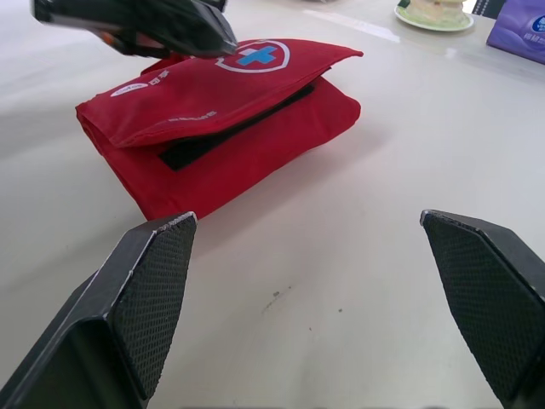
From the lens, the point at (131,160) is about 22cm away.
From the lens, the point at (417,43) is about 47cm away.
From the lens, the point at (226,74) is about 25cm away.
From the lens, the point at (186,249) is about 9cm away.
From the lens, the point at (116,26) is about 19cm away.
